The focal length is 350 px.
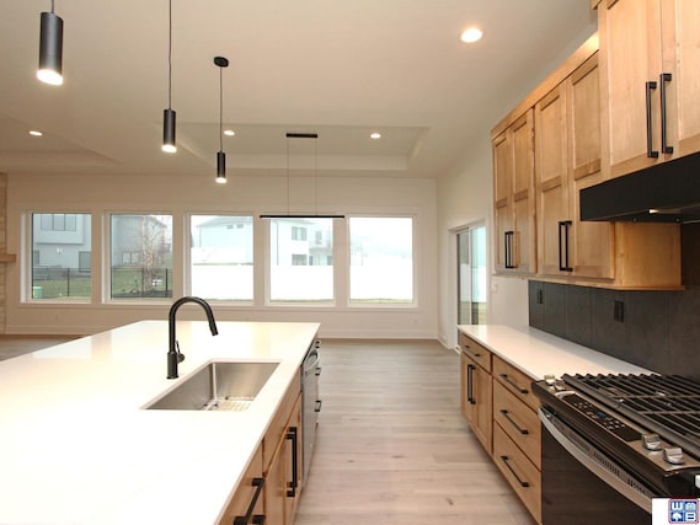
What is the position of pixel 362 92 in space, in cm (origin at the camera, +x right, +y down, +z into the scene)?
(12, -154, 316)

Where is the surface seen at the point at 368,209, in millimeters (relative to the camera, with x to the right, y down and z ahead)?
(344, -960, 6337)

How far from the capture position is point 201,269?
657 centimetres

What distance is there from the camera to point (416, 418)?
124 inches

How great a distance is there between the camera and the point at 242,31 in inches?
93.1

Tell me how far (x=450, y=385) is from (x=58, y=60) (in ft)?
13.3

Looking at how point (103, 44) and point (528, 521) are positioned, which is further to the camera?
point (103, 44)

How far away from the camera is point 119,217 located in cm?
663

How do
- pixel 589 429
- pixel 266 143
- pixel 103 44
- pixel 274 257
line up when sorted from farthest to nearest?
pixel 274 257 > pixel 266 143 > pixel 103 44 > pixel 589 429

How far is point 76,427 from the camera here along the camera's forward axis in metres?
1.10

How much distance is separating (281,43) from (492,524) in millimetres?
3289

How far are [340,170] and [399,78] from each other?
9.77 ft

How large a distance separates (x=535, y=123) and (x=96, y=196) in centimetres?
721

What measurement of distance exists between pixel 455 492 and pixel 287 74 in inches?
129

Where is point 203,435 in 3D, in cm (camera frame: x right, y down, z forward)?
(-43, 51, 104)

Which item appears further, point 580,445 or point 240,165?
point 240,165

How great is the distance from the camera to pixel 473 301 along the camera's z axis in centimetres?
477

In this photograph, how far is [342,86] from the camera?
3.06m

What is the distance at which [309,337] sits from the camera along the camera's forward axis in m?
2.42

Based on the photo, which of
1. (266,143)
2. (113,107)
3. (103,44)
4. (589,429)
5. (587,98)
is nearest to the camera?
(589,429)

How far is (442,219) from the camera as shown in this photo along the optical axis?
5973 mm

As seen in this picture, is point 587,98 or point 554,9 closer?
point 587,98

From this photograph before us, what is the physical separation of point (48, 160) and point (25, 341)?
307 centimetres
